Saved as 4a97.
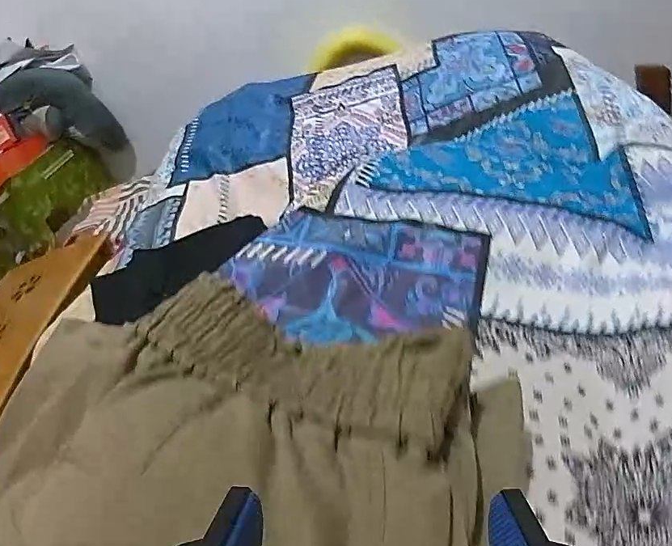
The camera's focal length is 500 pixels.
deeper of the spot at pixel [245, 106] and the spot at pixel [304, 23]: the spot at pixel [304, 23]
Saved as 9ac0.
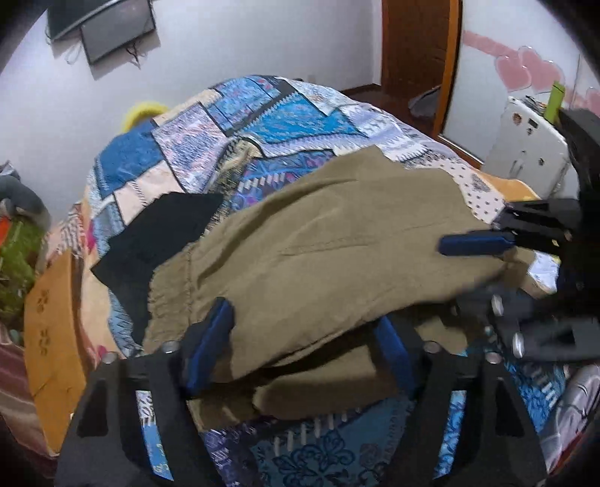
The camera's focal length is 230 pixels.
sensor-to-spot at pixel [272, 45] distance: 114 cm
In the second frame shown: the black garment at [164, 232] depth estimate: 37 cm
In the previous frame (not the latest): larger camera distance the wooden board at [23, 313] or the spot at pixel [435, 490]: the wooden board at [23, 313]
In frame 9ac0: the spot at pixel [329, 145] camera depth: 39 cm
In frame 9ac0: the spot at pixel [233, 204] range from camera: 28 cm
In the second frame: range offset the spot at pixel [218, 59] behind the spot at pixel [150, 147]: 53 cm
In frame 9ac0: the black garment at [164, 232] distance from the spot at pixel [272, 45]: 153 cm
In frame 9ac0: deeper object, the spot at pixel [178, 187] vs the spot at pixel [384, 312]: the spot at pixel [178, 187]
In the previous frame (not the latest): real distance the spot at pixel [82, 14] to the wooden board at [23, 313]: 125 cm
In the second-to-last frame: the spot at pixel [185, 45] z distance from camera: 148 cm
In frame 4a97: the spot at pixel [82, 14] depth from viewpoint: 142 cm
